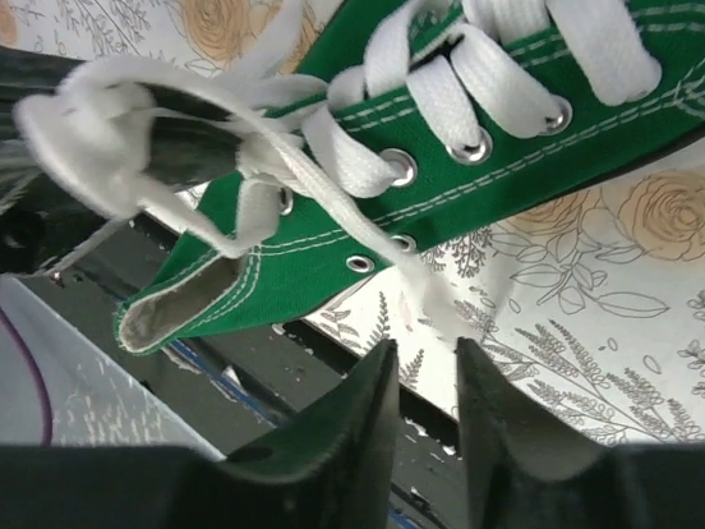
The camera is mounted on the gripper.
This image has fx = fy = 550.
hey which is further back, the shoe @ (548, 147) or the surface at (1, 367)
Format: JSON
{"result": "surface at (1, 367)"}
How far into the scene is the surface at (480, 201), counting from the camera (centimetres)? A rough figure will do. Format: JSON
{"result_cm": 13}
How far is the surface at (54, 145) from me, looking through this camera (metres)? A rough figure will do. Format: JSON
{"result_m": 0.10}
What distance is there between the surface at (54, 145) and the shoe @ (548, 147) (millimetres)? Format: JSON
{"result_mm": 92}
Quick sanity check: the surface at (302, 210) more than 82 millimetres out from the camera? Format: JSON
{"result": true}
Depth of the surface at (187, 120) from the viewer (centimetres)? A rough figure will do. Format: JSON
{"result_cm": 11}
